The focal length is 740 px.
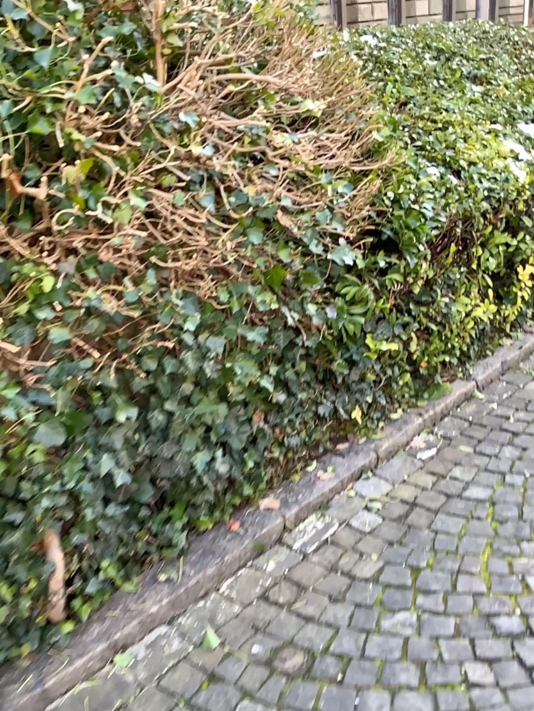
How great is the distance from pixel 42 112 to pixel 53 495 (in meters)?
1.02

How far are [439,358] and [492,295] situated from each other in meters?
0.54

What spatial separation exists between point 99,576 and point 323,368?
114cm

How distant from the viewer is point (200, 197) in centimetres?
235

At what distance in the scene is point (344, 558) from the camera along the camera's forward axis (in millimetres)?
2443

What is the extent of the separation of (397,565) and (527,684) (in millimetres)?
587

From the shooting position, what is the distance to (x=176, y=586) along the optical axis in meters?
2.30

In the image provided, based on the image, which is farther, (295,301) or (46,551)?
(295,301)

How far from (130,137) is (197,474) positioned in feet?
3.47

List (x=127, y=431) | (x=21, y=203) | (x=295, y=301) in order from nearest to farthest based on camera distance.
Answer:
(x=21, y=203), (x=127, y=431), (x=295, y=301)

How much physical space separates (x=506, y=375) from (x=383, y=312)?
2.97 feet

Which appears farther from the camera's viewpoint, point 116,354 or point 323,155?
point 323,155

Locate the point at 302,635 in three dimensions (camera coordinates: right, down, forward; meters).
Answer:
(0.10, 0.81, 2.14)

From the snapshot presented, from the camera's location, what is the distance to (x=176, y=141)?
2.24m

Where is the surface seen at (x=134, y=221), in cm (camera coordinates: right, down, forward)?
(-36, -37, 204)

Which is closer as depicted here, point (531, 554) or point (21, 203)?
point (21, 203)

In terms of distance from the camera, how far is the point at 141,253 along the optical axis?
206 cm

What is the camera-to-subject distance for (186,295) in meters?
2.23

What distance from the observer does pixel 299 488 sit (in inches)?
108

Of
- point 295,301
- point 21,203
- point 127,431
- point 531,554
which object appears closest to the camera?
point 21,203

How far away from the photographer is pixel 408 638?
6.84ft

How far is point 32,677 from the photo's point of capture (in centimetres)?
197

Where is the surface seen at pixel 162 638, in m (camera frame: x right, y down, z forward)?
(-0.31, 0.83, 2.14)
